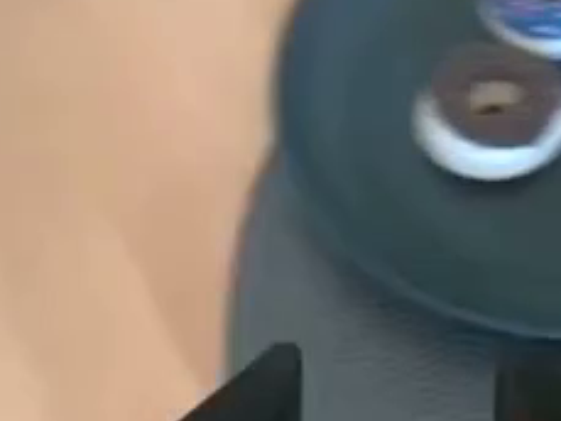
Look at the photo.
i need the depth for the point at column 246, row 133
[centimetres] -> Its depth is about 31.1 centimetres.
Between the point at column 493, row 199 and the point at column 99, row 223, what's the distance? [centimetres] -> I'd say 14.6 centimetres.
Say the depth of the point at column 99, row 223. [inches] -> Somewhere near 12.0 inches.
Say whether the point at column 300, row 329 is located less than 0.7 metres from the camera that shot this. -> Yes
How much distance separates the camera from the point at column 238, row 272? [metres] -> 0.281 metres.
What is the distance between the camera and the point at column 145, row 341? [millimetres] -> I'd say 277 millimetres.
